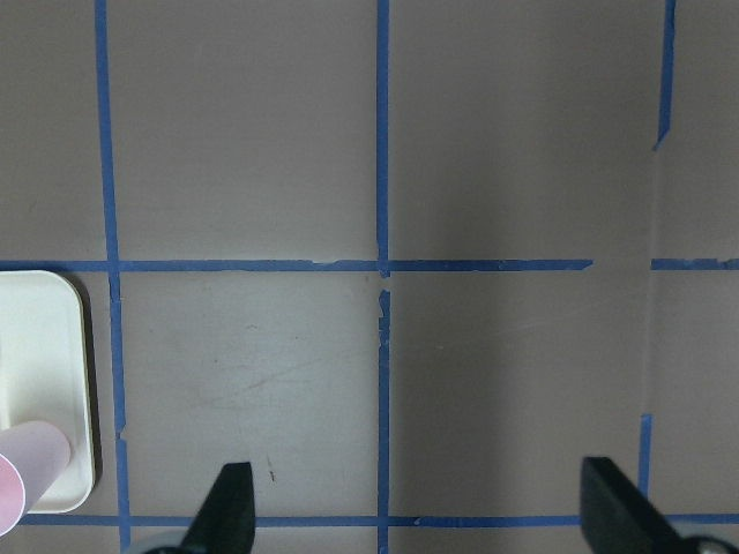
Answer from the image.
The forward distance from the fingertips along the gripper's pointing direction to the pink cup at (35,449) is 26.7 centimeters.
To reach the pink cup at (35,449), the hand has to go left.
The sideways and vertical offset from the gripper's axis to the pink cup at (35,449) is 29.3 centimeters left and 11.4 centimeters down.
